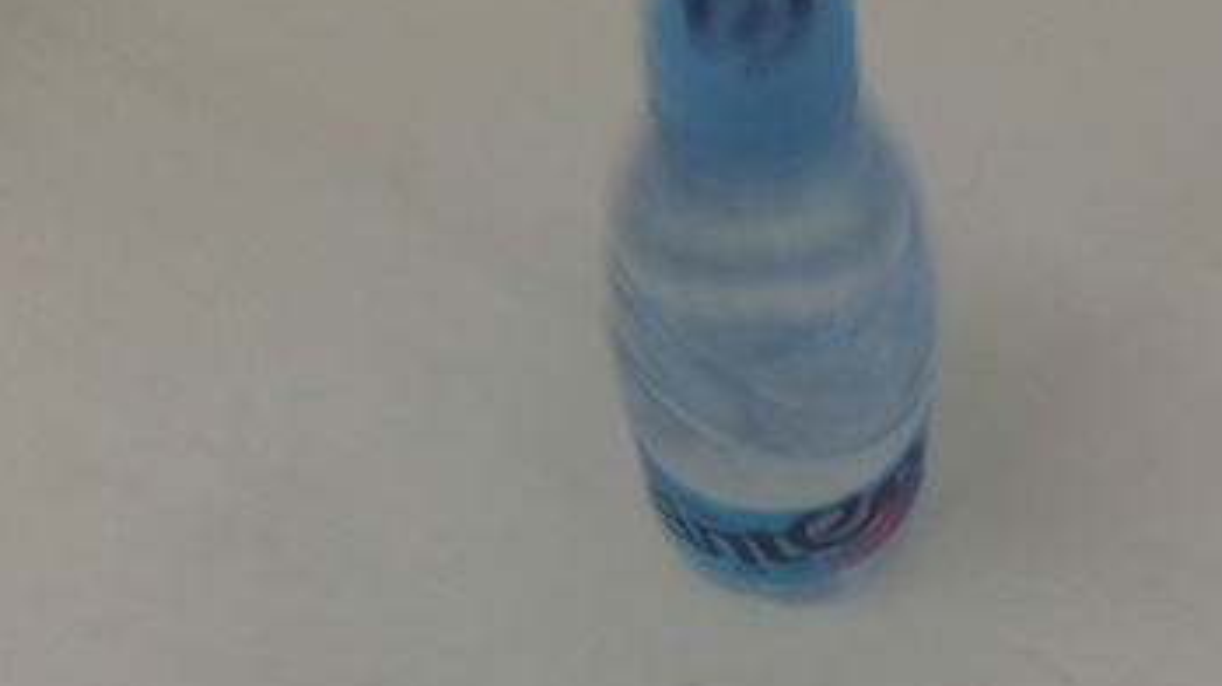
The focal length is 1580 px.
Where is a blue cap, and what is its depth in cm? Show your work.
Position in the image: (754, 29)
Edge pixels: (649, 59), (856, 59)
Apparent size = 856 − 649 = 207 px
True size ≈ 3.1 cm
Depth = focal length × true size ÷ apparent size = 1580 × 3.1 ÷ 207 = 23.7 cm
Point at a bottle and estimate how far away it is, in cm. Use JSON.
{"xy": [768, 239], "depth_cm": 25.8}
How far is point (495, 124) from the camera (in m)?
0.440
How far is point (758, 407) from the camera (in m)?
0.290
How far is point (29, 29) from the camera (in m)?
0.462
